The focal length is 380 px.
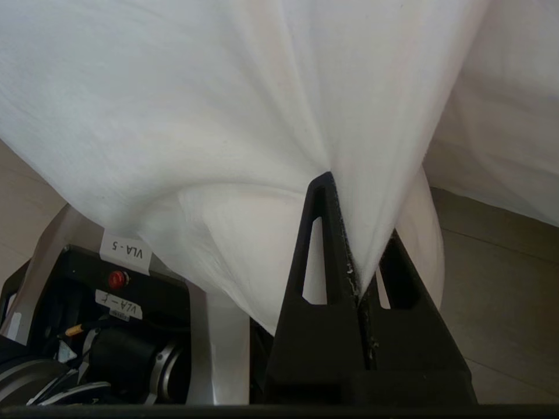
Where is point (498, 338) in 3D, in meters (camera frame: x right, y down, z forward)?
(0.347, 0.206, 0.565)

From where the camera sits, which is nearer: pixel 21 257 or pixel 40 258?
pixel 40 258

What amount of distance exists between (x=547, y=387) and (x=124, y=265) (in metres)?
0.69

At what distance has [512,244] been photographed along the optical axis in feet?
1.90

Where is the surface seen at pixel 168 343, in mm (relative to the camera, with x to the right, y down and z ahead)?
(-189, 231, 668)

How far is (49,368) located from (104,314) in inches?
10.56

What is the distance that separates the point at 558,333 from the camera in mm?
524

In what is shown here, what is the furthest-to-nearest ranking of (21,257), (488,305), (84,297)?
1. (21,257)
2. (84,297)
3. (488,305)

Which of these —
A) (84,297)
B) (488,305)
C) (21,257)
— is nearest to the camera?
(488,305)

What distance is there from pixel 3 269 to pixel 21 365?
921 mm

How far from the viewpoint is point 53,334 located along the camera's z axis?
760mm

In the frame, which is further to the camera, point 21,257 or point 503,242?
point 21,257

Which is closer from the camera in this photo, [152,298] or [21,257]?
[152,298]

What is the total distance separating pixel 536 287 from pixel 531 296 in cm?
1.5

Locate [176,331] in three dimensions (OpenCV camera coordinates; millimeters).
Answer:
(-173, 206, 656)

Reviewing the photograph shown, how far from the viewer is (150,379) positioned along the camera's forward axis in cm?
66.2

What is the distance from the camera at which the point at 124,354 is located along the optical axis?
0.69m

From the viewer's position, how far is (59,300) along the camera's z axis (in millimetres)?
745

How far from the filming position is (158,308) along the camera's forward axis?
641 mm

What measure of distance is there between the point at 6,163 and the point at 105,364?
0.81 meters

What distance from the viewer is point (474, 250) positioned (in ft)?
1.99

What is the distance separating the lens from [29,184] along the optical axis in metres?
1.14

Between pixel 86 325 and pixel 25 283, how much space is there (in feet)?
0.47
